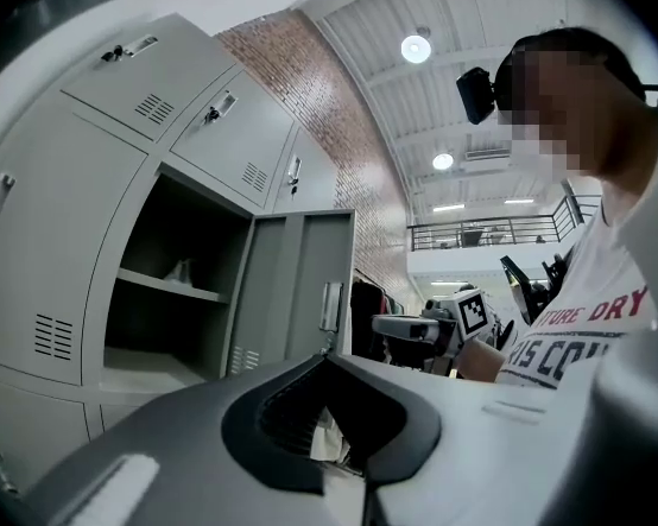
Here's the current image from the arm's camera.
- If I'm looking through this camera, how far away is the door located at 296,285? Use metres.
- Its depth is about 0.353m.
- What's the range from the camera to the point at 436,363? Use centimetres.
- I'd estimate 23.1cm.
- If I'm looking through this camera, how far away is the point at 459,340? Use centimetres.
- Close to 21.8cm.
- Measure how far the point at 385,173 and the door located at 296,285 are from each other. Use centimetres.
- It comes to 405.0cm.
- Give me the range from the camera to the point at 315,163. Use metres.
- It's 0.680m away.
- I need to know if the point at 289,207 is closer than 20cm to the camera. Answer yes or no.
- no
